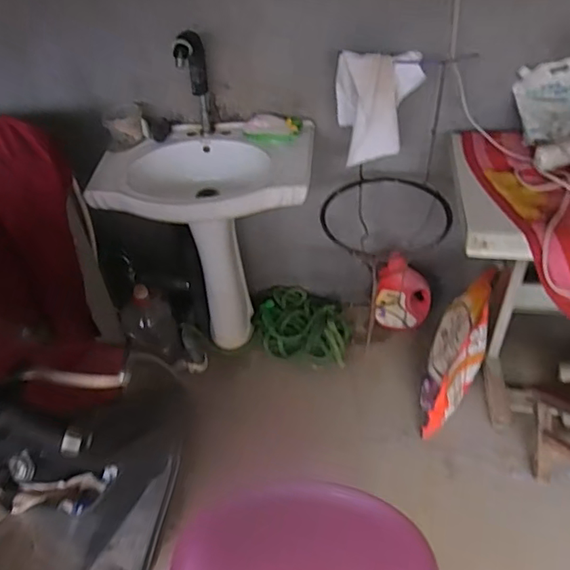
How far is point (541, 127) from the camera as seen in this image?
1.45 meters

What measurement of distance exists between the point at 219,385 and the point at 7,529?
0.86 meters

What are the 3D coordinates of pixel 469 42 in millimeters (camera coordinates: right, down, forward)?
(472, -625, 1381)

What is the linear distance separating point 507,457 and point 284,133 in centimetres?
115.8

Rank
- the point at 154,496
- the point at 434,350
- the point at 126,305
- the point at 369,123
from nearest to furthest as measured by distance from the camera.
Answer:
the point at 154,496
the point at 369,123
the point at 434,350
the point at 126,305

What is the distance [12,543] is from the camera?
114.8 cm

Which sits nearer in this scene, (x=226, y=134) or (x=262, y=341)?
(x=226, y=134)

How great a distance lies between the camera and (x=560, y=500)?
58.37 inches

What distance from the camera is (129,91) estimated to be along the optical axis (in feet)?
5.43

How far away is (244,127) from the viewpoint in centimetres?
154.6

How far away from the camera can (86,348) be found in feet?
3.28

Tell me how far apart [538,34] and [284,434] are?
142.7cm

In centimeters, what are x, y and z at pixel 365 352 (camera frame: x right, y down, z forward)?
(27.2, 23.1, 181.4)

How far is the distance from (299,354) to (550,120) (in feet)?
3.43

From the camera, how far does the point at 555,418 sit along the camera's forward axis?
1582 mm

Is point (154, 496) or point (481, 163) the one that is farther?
point (481, 163)

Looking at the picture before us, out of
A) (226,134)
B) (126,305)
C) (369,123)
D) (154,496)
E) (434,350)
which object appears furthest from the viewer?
(126,305)

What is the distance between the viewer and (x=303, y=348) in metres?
1.89

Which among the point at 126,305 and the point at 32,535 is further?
the point at 126,305

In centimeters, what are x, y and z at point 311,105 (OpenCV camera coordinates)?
(7.7, -54.0, 158.3)

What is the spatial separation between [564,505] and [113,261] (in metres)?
1.57

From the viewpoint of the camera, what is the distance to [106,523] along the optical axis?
1.05 m

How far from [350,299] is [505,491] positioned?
0.82 meters
